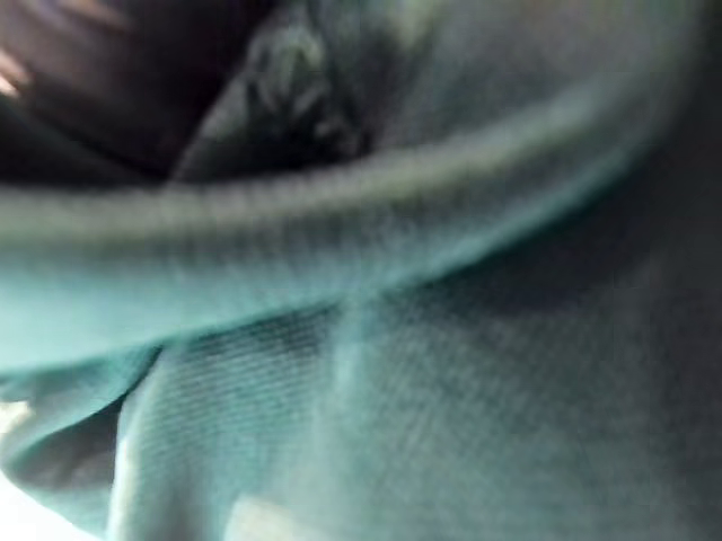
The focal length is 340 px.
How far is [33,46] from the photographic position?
8.6 cm

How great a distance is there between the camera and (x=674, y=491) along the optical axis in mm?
32

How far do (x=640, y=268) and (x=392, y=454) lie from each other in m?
0.04

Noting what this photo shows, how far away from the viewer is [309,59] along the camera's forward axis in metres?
0.06

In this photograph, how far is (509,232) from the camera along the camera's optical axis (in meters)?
0.04

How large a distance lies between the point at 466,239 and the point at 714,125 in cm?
3.2

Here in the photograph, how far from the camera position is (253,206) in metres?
0.04

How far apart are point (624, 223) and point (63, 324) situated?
67 millimetres

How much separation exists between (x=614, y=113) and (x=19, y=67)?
4.87 inches

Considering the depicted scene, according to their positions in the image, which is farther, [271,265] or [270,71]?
[270,71]

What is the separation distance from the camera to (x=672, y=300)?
38mm

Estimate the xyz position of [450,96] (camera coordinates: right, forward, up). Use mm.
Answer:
(13, 46, 25)

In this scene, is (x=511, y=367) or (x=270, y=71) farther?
(x=270, y=71)

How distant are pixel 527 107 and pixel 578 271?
2.1 centimetres

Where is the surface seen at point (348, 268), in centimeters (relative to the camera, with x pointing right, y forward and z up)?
(0.0, 4.0, 0.2)

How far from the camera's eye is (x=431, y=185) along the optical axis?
3.9 centimetres

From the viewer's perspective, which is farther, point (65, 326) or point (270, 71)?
point (270, 71)

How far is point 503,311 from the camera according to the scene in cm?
4.3

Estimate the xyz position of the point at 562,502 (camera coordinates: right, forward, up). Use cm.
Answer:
(2.1, 3.4, -2.2)

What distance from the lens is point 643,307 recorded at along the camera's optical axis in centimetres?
4.0
